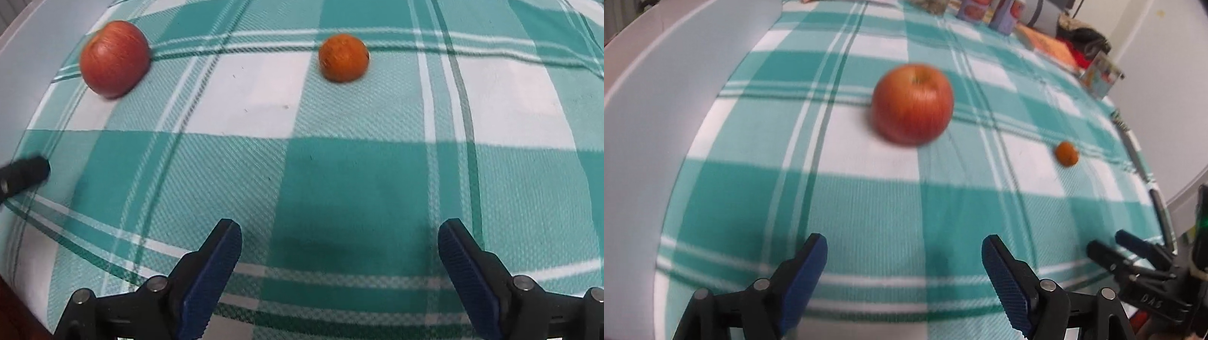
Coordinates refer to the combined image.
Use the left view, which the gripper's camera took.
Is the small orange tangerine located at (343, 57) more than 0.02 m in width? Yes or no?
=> Yes
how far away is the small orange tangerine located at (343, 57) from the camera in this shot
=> 17.0 cm
